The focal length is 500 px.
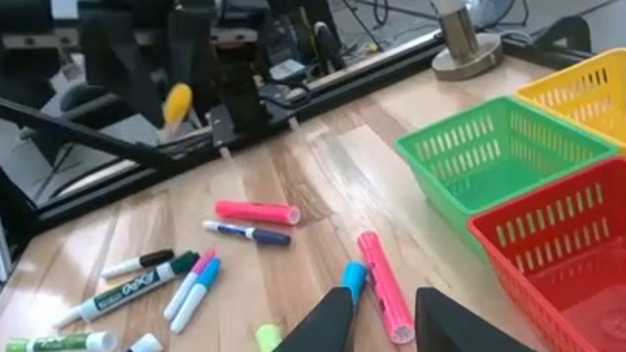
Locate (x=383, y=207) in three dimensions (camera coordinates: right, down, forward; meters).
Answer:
(0.067, 0.030, 0.473)

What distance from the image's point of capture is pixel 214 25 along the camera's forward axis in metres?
0.385

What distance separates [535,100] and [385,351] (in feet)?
0.899

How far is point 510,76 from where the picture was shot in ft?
2.076

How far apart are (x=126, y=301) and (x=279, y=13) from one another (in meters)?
0.894

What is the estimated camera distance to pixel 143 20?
1.181 ft

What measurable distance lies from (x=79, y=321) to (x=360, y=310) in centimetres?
29.1

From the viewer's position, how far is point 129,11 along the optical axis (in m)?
0.353

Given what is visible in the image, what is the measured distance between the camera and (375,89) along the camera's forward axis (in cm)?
76.5

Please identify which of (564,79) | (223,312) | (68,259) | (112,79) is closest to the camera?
(112,79)

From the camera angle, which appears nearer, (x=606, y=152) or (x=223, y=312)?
(x=606, y=152)

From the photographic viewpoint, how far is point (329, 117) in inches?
29.02

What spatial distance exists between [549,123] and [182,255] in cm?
35.4

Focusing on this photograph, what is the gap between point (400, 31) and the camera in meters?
4.011

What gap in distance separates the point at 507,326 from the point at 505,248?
0.163 ft

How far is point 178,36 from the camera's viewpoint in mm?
352

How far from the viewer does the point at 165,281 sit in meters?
0.489

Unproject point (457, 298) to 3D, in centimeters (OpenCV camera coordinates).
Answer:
(10.0, 8.4, 33.7)

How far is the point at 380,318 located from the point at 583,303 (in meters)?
0.131

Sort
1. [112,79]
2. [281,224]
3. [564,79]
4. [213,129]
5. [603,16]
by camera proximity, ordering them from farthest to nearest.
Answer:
[603,16] > [213,129] > [281,224] > [564,79] > [112,79]

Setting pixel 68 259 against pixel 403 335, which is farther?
pixel 68 259

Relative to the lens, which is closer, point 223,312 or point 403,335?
point 403,335

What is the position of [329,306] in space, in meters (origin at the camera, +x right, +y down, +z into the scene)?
(0.003, 0.025, 0.094)
